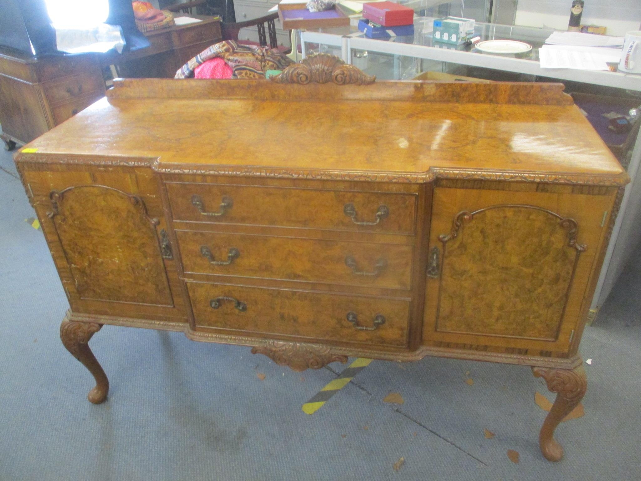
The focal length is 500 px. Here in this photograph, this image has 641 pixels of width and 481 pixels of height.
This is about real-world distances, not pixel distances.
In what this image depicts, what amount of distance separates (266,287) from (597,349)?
1370 mm

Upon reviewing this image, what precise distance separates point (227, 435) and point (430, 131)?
46.2 inches

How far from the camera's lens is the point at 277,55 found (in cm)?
259

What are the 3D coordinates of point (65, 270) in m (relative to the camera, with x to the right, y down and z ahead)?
(-0.76, 0.09, 1.48)

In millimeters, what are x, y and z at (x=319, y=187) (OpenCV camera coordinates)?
(-3, -124, 1177)

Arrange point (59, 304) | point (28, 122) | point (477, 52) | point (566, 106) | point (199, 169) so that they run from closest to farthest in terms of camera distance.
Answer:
point (199, 169) → point (566, 106) → point (477, 52) → point (59, 304) → point (28, 122)

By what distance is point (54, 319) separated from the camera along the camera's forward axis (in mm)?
2189

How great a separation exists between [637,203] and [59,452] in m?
2.20

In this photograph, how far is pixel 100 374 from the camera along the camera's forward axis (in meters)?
1.75

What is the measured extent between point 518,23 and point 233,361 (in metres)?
2.69

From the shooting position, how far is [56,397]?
1.82 m

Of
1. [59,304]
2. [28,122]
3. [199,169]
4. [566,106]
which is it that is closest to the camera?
[199,169]

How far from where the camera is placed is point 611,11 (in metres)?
2.76

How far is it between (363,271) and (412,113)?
50 cm

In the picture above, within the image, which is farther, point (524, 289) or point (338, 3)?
point (338, 3)

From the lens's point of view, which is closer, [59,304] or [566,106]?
[566,106]

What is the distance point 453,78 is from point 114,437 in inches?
73.6

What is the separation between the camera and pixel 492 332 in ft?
4.39

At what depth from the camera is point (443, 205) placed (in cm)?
116

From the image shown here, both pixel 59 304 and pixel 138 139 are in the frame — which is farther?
pixel 59 304

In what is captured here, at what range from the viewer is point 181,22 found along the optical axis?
3852 mm

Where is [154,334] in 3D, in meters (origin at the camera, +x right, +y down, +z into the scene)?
(-0.70, 0.40, 2.11)

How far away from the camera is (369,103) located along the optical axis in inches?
60.4
